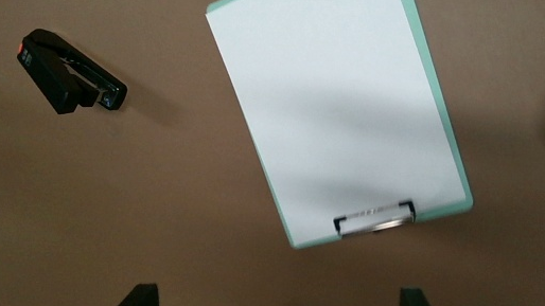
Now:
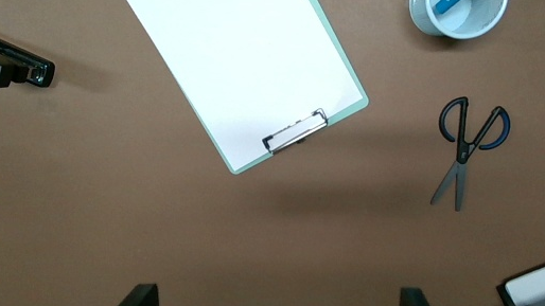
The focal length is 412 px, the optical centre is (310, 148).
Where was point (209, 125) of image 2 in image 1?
[276, 187]
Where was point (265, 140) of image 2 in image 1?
[337, 220]
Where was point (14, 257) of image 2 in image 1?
[58, 270]
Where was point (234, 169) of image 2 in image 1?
[295, 243]
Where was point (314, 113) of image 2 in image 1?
[401, 203]
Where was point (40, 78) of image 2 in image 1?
[110, 102]
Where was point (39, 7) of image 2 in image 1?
[122, 26]
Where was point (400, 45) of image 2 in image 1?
[530, 144]
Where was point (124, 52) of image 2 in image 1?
[200, 89]
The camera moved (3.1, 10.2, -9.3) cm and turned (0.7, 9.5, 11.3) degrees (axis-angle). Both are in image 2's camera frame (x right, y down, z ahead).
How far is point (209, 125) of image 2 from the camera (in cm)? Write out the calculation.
Same point in image 1: (276, 187)
Lens distortion: small
Without the rotation = (276, 187) rotated by (-0.7, -9.5, -11.3) degrees = (215, 206)
Disparity in y = 206 - 125 = 81 px
Pixels from centre = 206 - 148 = 58 px
Depth = (focal length × move down - pixels from centre × move ahead) / disparity = (412 × 10.2 - 58 × (-9.3)) / 81 = (4202.4 - (-539.4)) / 81 = 4741.8 / 81 = 58.5 cm
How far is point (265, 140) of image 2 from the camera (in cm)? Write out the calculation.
Same point in image 1: (337, 220)
Lens distortion: small
Without the rotation = (337, 220) rotated by (-0.7, -9.5, -11.3) degrees = (283, 225)
Disparity in y = 225 - 140 = 85 px
Pixels from centre = 225 - 148 = 77 px
Depth = (focal length × move down - pixels from centre × move ahead) / disparity = (412 × 10.2 - 77 × (-9.3)) / 85 = (4202.4 - (-716.1)) / 85 = 4918.5 / 85 = 57.9 cm
